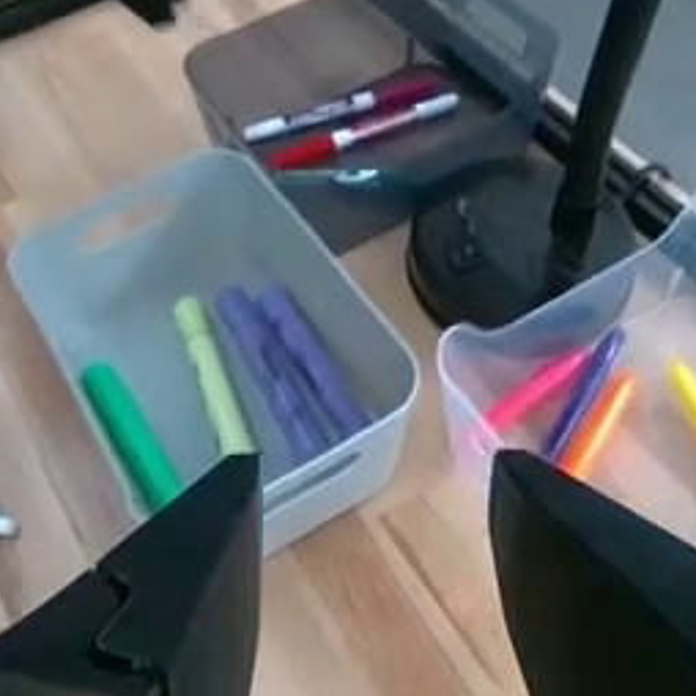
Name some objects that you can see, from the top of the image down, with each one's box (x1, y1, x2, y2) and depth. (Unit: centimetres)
1. red marker: [241, 74, 444, 142], 60.2 cm
2. red marker: [269, 93, 460, 170], 57.9 cm
3. gray plastic bin: [8, 151, 419, 554], 49.0 cm
4. purple marker: [258, 288, 370, 438], 49.1 cm
5. purple marker: [216, 288, 329, 466], 47.1 cm
6. yellow marker: [175, 296, 258, 455], 44.7 cm
7. purple marker: [543, 329, 625, 460], 45.6 cm
8. pink marker: [482, 348, 589, 433], 45.4 cm
9. green marker: [79, 362, 181, 512], 45.5 cm
10. orange marker: [559, 373, 636, 480], 43.4 cm

